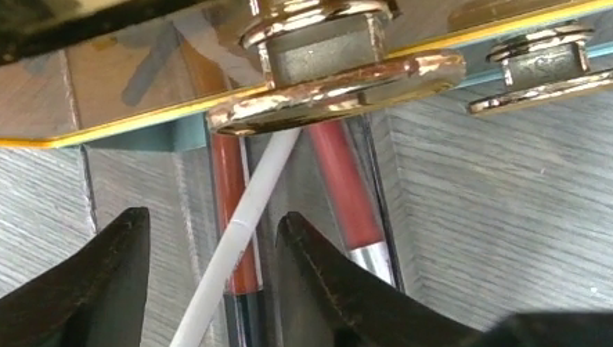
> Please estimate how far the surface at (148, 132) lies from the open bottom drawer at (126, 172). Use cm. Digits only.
2.9
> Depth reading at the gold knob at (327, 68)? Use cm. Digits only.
8.8
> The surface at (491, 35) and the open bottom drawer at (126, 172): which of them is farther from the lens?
open bottom drawer at (126, 172)
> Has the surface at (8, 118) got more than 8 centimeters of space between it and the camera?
yes
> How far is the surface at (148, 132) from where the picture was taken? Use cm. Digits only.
20.8
